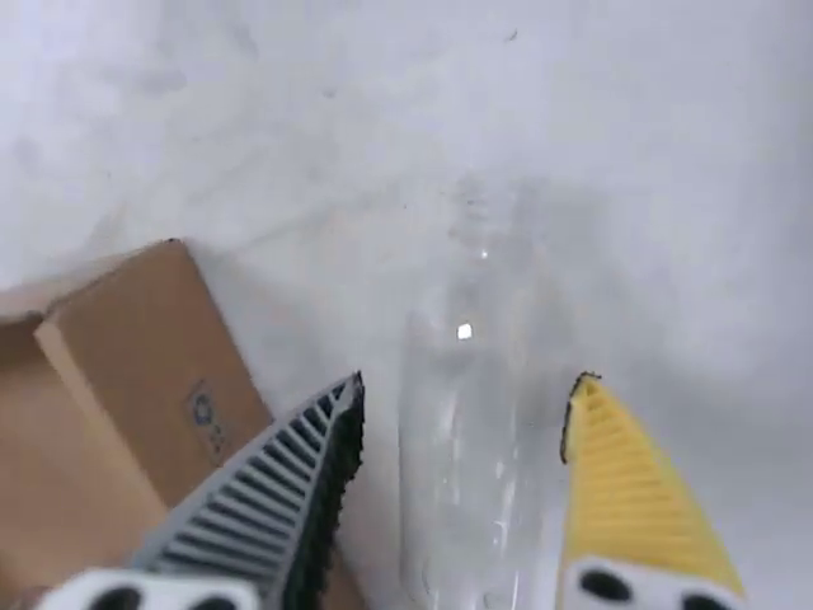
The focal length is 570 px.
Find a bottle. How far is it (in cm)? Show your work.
Pixel: (473, 407)
Edges: (400, 399), (545, 399)
Apparent size = 545 - 400 = 145 px
Real size: about 4.2 cm
Depth = focal length * real size / apparent size = 570 * 4.2 / 145 = 16.5 cm
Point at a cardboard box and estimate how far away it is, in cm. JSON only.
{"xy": [117, 348], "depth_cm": 12.3}
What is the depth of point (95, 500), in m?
0.190
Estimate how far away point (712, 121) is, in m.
0.136
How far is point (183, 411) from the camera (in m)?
0.139
